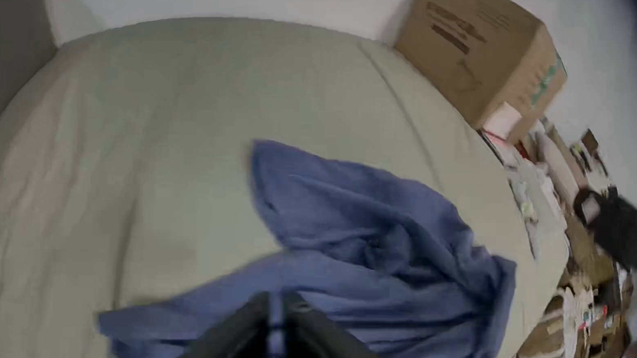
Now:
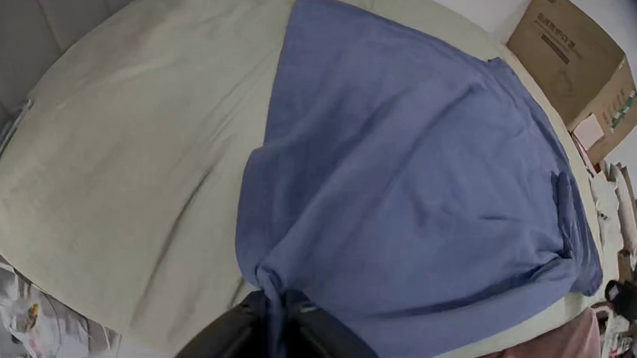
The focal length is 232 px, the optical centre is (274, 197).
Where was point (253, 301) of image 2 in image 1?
on the gripper
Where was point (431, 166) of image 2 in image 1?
out of view
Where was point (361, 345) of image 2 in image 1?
on the gripper
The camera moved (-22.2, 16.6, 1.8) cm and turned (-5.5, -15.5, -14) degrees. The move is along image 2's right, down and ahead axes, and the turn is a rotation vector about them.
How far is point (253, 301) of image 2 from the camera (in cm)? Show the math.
In image 1: it moves with the camera, so can't triangulate
Depth by eye ≈ 10.8 cm
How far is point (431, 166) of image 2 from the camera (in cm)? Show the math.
In image 1: out of view, so can't triangulate
Depth by eye ≈ 18.4 cm
